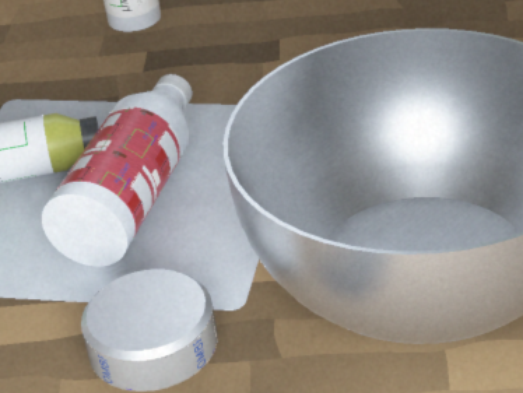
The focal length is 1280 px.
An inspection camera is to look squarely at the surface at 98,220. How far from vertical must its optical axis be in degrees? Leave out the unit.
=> 90
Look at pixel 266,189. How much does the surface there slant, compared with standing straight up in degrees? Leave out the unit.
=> 25
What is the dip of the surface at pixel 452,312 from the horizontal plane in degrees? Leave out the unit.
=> 75
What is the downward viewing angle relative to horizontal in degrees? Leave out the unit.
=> 37
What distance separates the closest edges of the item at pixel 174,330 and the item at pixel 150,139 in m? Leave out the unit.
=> 0.040
